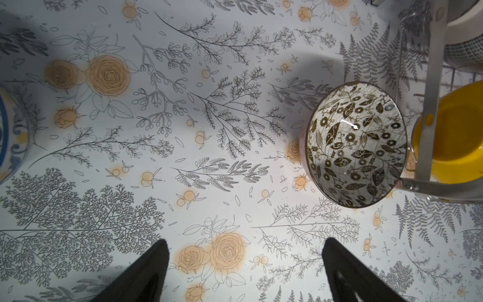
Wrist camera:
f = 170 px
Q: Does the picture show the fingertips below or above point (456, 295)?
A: above
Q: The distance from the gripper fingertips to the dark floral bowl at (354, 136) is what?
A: approx 199 mm
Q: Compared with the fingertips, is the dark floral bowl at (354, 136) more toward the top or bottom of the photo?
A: top
